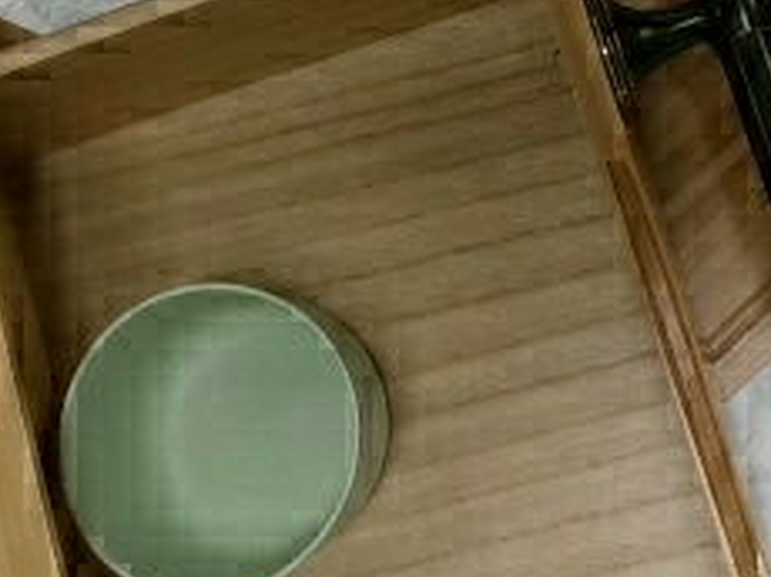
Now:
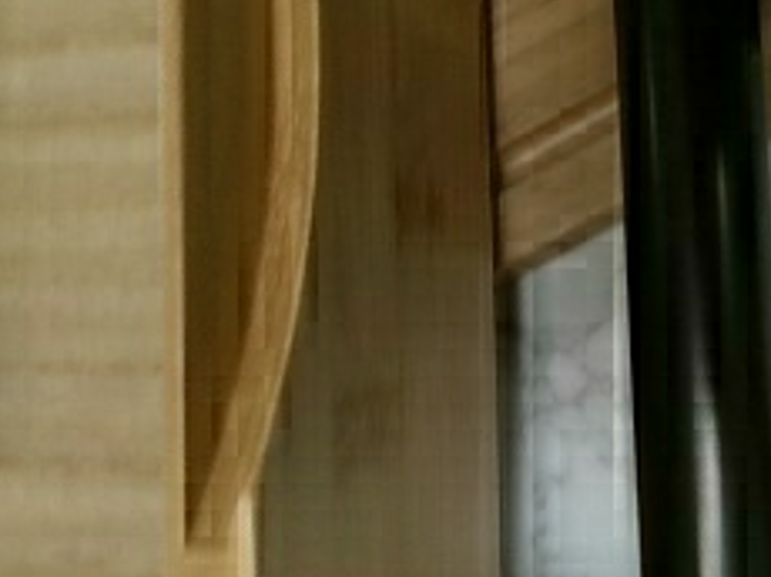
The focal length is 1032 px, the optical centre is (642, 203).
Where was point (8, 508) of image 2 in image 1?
out of view
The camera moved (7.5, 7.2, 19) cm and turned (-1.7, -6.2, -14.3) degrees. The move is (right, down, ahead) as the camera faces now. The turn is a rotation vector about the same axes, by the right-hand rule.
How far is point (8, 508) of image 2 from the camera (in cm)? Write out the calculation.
Same point in image 1: out of view, so can't triangulate
Estimated depth ≈ 22.0 cm
